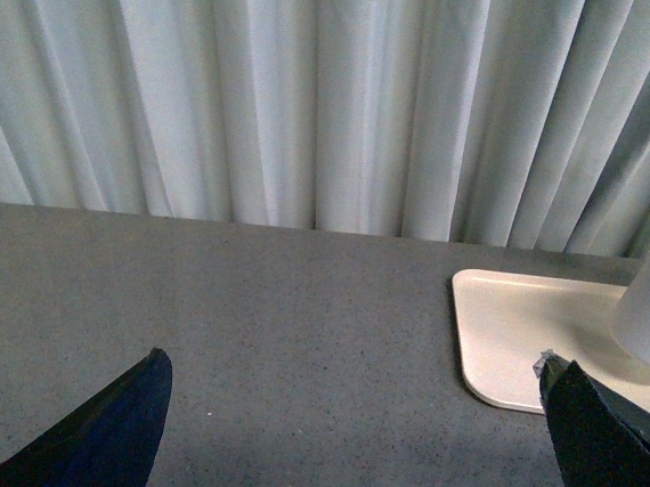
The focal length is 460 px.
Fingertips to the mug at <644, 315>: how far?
Roughly 40.6 cm.

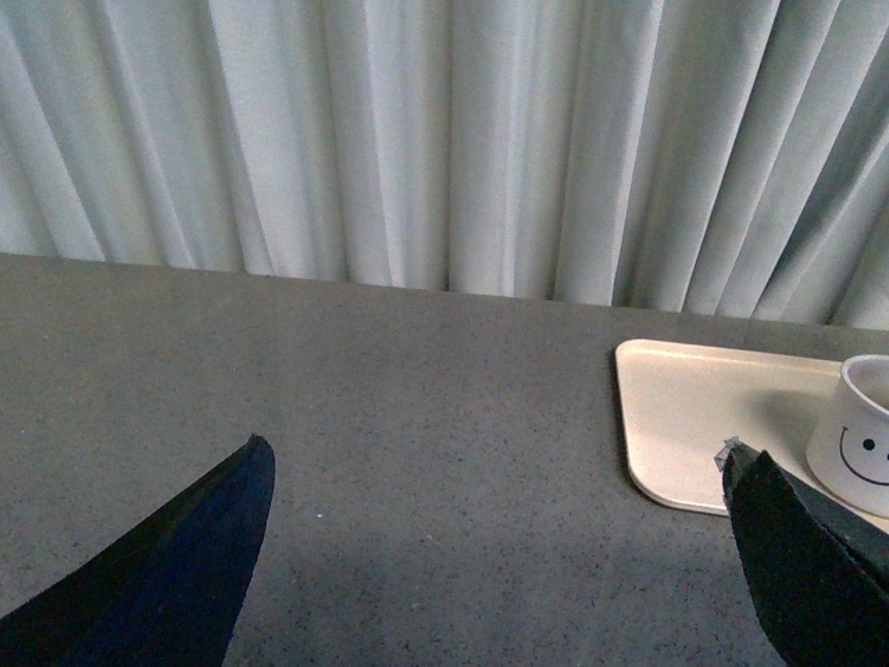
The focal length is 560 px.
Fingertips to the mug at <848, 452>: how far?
Roughly 41.7 cm.

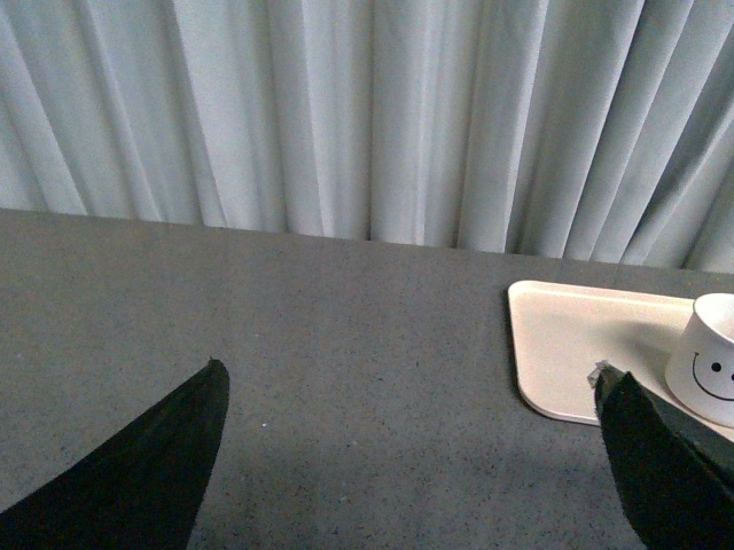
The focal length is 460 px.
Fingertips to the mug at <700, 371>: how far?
Roughly 41.6 cm.

